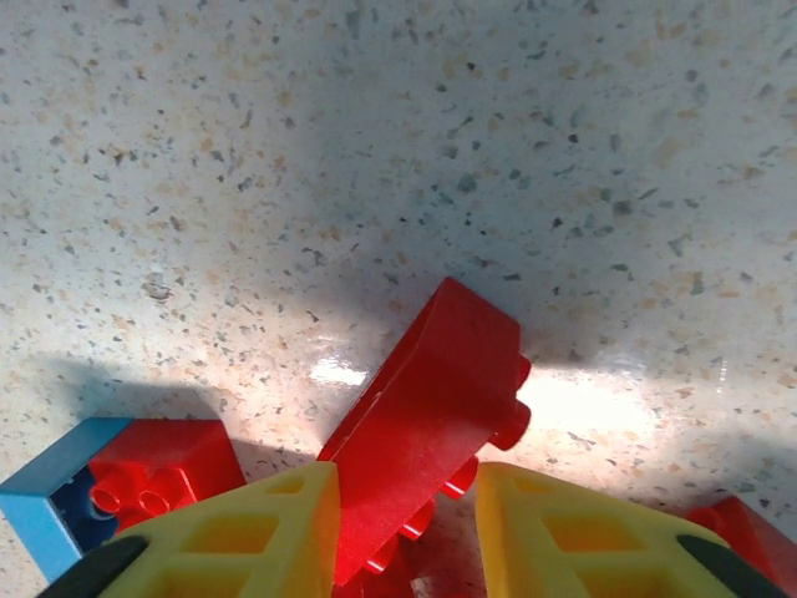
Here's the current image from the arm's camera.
Compared with the fingertips, the light blue block located at [45, 503] sits off to the side by 3.6 inches to the left.
From the end effector fingertips to the red block located at [162, 466] it is 2.8 inches.
In the gripper's own frame, the light blue block located at [45, 503]'s up/down displacement from the approach line is 1.1 inches down.
To be level with the light blue block located at [45, 503], the gripper must still advance 0.7 inches.
